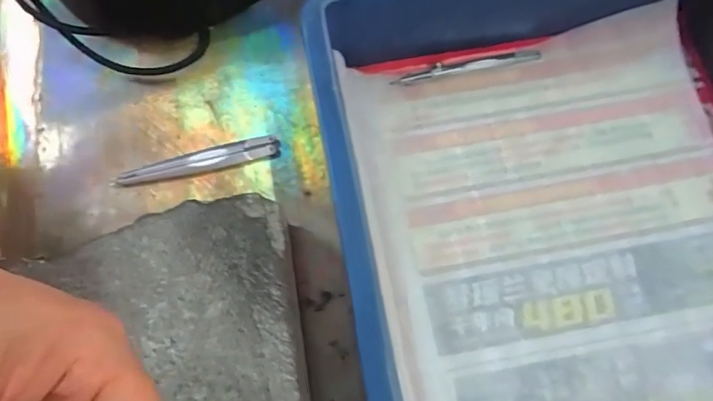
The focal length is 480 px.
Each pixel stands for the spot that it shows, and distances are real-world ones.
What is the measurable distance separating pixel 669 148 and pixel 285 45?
27.4cm

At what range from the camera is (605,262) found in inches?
11.79

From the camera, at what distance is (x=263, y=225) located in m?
0.26

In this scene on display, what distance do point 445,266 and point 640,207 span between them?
13.3cm

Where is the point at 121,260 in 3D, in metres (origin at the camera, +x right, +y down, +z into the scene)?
(-0.121, 0.031, 0.249)

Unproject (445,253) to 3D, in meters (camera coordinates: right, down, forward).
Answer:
(0.055, 0.033, 0.302)

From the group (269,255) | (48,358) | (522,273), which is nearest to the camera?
(48,358)

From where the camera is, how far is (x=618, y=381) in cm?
27.7

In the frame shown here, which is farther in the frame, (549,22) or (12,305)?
(549,22)

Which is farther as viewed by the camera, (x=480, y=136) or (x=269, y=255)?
(x=480, y=136)

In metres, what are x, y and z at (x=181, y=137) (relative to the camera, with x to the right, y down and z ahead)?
(-0.120, -0.043, 0.332)

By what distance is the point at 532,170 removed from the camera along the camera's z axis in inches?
12.56

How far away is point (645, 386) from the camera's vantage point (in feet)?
0.91

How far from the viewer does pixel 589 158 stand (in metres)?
0.32

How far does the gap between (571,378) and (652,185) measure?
0.449 feet

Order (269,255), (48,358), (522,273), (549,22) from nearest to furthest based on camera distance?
(48,358) → (269,255) → (522,273) → (549,22)

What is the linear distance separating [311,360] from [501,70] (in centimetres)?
23.3

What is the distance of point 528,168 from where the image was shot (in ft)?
1.05

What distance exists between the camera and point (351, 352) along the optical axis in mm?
291

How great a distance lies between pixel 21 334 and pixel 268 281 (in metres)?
0.11

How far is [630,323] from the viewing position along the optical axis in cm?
28.7

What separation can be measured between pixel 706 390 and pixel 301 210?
261mm

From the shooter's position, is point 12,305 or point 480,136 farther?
point 480,136
